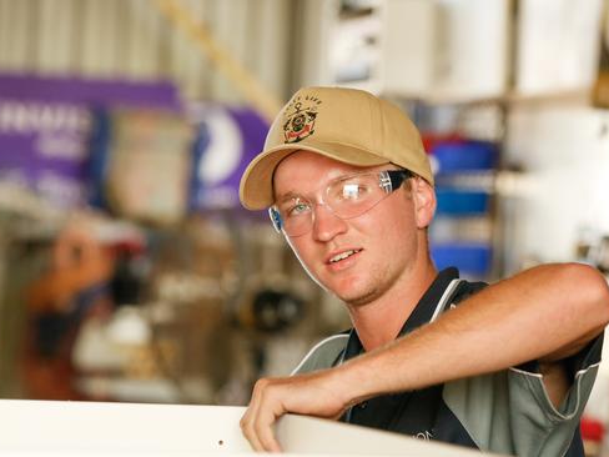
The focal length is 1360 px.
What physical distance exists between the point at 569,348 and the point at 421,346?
23 centimetres

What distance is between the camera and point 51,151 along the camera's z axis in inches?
415

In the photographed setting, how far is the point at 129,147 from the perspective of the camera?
10217 millimetres

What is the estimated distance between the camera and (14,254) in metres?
11.1

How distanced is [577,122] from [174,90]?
415 centimetres

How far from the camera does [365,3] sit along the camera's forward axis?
30.5 feet

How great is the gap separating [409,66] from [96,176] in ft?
9.18

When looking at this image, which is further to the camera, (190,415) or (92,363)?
(92,363)

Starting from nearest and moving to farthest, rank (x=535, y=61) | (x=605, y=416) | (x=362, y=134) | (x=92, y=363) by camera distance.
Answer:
(x=362, y=134)
(x=605, y=416)
(x=535, y=61)
(x=92, y=363)

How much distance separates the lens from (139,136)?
10.2 metres

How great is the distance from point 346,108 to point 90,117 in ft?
28.1

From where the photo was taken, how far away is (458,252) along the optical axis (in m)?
7.86

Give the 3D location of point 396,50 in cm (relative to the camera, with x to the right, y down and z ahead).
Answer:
(59, -115, 877)

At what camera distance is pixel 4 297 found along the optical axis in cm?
1137

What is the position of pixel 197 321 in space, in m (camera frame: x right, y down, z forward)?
(-0.83, 0.73, 10.65)

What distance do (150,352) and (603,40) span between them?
4.96 m

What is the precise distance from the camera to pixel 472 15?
28.8ft

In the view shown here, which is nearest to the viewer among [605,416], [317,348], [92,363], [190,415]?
[190,415]

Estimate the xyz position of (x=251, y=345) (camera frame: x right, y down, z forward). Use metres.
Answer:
(-0.38, 0.84, 9.82)

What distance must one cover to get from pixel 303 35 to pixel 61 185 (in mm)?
2779

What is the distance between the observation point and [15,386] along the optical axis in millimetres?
10646

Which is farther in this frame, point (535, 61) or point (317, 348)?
point (535, 61)

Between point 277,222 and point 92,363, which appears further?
point 92,363
